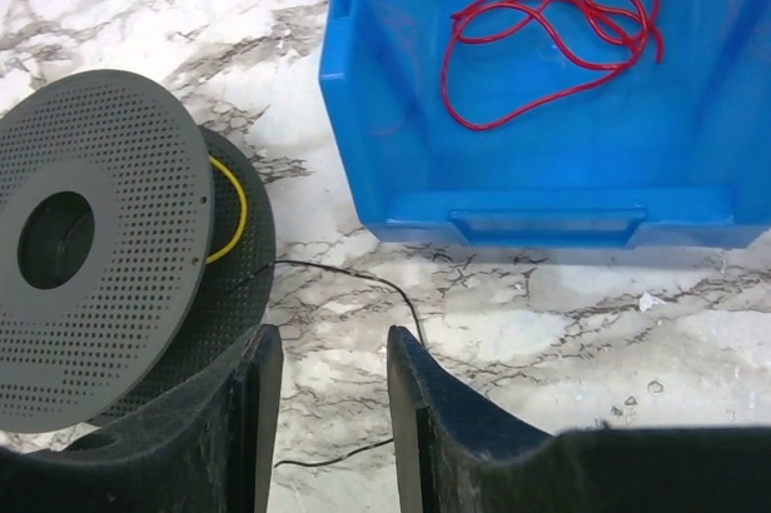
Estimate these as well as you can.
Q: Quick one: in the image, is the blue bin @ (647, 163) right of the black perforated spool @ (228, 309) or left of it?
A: right
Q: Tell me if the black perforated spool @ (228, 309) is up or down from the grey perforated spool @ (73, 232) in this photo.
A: down
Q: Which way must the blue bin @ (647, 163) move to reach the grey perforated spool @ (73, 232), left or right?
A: left
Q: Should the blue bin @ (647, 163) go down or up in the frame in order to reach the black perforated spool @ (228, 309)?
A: down
